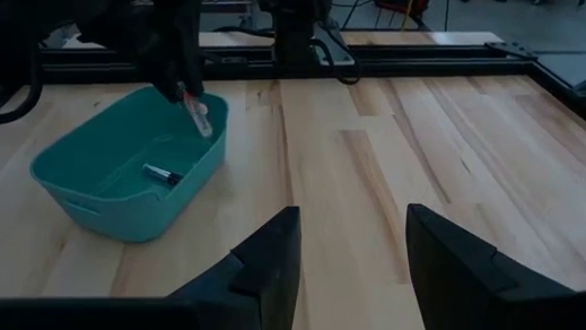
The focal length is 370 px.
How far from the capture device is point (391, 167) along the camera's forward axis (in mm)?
373

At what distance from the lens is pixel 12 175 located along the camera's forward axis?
356mm

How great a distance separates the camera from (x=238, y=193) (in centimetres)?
34.2

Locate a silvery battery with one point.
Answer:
(198, 119)

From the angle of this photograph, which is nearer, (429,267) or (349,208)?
(429,267)

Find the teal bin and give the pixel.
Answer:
(81, 197)

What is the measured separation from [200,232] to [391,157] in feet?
0.676

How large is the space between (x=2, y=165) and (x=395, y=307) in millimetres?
384

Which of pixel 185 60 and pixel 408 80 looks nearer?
pixel 185 60

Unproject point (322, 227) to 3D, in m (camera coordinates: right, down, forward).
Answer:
(0.025, 0.053, 0.311)

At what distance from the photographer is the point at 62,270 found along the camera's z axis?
0.278m

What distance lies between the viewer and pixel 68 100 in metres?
0.464

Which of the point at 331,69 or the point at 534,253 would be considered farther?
the point at 331,69

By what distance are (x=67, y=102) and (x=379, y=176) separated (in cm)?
38.7

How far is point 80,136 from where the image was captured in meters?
0.315

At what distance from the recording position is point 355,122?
0.435m

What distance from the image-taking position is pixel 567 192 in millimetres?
346

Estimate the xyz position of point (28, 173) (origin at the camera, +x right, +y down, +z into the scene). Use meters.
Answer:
(-0.251, 0.008, 0.360)

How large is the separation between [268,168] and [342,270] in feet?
0.439
